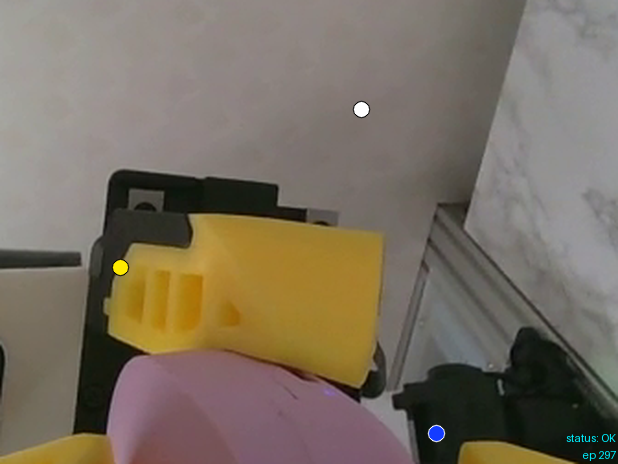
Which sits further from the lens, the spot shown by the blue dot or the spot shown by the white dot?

The spot shown by the white dot.

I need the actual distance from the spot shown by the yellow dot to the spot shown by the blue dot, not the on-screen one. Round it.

40 cm.

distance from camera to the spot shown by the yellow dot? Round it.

14 cm.

